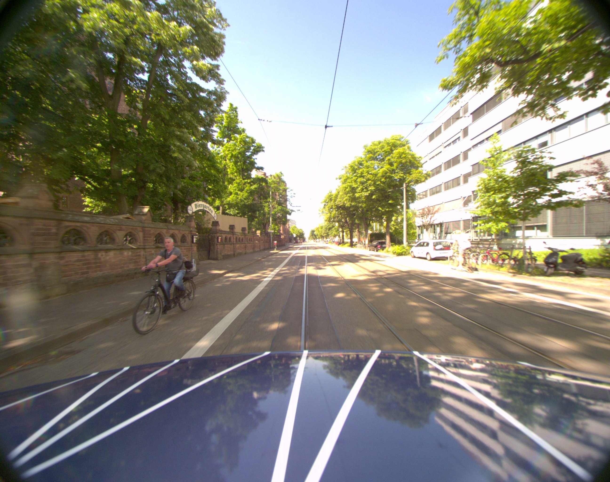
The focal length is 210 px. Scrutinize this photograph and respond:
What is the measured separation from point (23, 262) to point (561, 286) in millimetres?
15419

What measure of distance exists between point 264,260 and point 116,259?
11.2 metres

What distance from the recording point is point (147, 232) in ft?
29.1

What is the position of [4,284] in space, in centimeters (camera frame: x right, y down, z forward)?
(-661, 91, 470)

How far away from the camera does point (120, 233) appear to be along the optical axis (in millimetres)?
7725

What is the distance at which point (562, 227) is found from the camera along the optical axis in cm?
1662

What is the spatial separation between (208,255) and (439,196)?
35.5 m

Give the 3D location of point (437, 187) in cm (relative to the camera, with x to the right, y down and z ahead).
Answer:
(2157, -911, 3529)

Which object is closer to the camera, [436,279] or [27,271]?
[27,271]

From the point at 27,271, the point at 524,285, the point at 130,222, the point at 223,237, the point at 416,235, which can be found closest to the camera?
the point at 27,271

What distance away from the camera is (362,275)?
9.83 metres

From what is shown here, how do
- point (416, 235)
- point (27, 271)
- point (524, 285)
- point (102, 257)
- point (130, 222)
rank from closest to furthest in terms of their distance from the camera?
1. point (27, 271)
2. point (102, 257)
3. point (524, 285)
4. point (130, 222)
5. point (416, 235)

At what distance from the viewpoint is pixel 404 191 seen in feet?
71.4

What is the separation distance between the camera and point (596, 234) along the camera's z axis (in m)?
14.6

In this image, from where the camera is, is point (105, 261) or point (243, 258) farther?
point (243, 258)

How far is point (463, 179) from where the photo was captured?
96.6 feet

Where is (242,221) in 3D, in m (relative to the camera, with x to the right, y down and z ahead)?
(-8.43, -2.86, 28.41)

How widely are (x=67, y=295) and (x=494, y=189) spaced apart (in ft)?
53.1

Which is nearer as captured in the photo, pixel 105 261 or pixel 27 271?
pixel 27 271

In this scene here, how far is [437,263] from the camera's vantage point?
46.1 ft

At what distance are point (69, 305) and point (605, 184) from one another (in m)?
24.0

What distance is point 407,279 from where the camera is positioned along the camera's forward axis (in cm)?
867

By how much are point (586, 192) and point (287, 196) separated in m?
39.5
